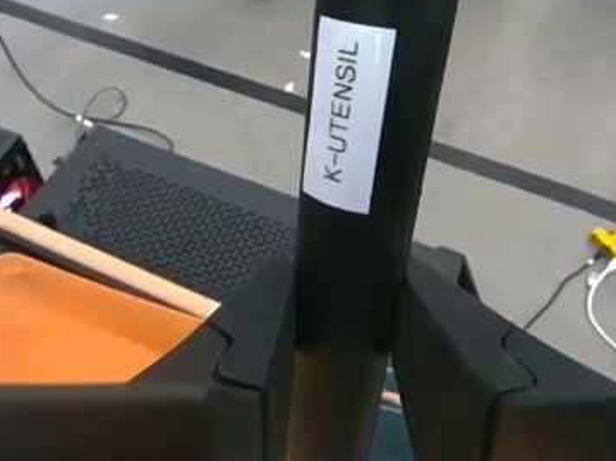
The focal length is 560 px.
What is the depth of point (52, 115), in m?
1.70
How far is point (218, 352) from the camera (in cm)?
6.6
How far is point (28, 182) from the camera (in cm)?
102.0
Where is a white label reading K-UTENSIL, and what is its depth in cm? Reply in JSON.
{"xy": [356, 48], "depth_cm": 7.7}
